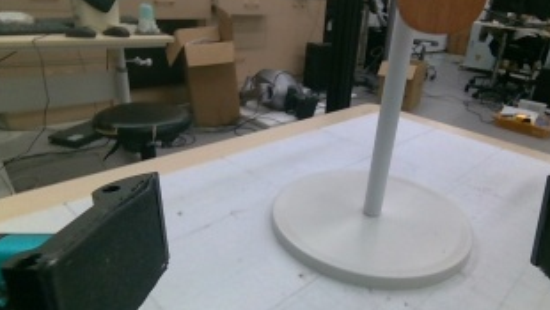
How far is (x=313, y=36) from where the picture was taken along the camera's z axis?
142.01 inches

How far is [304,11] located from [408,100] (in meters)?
1.216

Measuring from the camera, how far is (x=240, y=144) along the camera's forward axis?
0.637 metres

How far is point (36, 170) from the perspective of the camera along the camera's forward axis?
6.159 feet

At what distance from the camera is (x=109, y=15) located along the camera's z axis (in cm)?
161.9

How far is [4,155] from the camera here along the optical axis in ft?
6.609

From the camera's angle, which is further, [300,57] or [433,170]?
[300,57]

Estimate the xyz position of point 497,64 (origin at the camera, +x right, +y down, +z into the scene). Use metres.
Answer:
(2.453, -1.000, 4.040)

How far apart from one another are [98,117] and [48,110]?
4.430 ft

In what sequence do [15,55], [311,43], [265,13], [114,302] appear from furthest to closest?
[311,43]
[265,13]
[15,55]
[114,302]

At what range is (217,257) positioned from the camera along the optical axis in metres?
0.343

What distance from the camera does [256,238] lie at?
0.373 metres

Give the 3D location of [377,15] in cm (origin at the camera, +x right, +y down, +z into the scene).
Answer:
(103.2, -141.1, 382.4)

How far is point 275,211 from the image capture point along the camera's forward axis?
1.291ft

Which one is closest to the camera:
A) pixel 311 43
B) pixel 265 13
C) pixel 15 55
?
pixel 15 55

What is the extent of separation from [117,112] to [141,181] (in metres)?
1.350

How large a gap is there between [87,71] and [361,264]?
209.4cm

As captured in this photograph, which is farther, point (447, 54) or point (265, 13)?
point (447, 54)

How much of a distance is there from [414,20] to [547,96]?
12.402 feet

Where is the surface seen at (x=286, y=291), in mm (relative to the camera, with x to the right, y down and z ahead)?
(10, 110, 305)

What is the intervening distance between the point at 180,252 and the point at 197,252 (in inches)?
0.61

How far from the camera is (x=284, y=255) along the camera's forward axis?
1.143 ft

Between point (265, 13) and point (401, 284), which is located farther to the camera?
point (265, 13)
